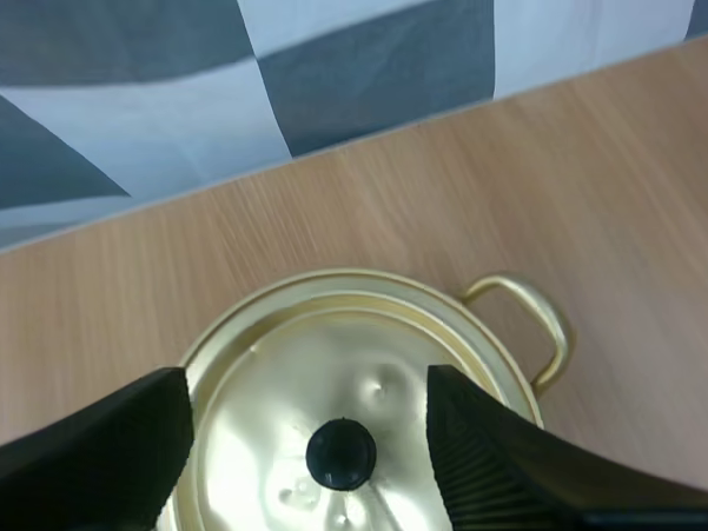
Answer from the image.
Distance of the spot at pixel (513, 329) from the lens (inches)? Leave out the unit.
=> 10.9
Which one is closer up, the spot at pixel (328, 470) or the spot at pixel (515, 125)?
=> spot at pixel (328, 470)
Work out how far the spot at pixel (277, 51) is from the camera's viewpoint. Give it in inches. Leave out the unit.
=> 10.7
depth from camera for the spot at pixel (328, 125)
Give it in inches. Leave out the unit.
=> 12.7
